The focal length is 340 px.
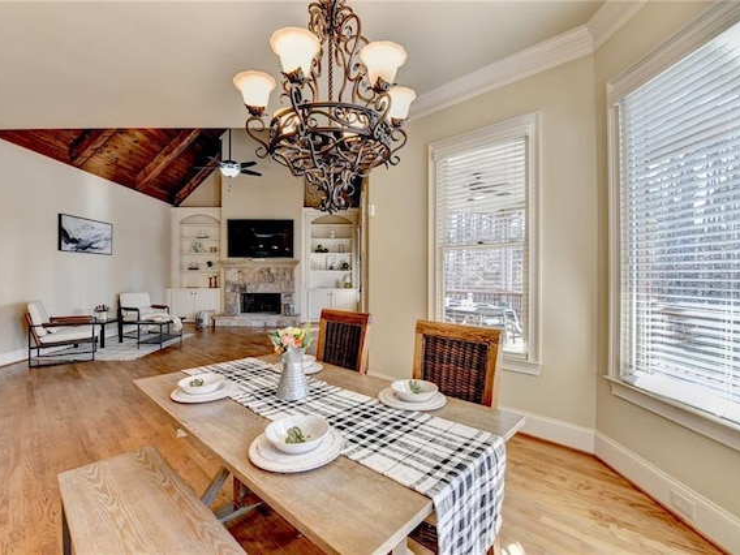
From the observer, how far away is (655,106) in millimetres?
1840

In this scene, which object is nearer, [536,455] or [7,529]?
[7,529]

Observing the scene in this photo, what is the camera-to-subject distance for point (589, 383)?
7.42 ft

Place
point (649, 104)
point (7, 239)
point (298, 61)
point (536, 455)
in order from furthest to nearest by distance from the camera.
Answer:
point (7, 239)
point (536, 455)
point (649, 104)
point (298, 61)

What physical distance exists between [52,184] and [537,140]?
21.5 feet

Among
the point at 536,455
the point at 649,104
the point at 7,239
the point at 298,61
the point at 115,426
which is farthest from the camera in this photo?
the point at 7,239

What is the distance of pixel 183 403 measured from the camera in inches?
54.4

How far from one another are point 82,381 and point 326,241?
561 cm

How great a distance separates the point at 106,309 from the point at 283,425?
237 inches

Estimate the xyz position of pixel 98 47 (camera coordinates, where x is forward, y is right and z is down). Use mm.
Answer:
(2291, -1834, -1552)

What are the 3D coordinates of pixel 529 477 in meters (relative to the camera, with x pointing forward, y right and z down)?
(2.01, 0.94, 1.18)

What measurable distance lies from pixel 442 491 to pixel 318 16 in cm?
204

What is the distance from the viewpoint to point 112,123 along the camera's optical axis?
137 inches

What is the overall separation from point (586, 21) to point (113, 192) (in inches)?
298

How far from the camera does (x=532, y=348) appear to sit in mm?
2485

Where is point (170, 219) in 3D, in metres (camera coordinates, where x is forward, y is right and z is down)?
(8.20, -4.83, -1.40)

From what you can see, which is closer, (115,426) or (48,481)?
(48,481)

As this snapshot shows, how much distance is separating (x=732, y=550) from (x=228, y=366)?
2.45m

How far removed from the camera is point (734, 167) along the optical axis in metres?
1.46

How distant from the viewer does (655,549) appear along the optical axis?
1492mm

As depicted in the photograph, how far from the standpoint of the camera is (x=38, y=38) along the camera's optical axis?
2.21 m

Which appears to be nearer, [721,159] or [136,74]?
[721,159]

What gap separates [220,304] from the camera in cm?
808
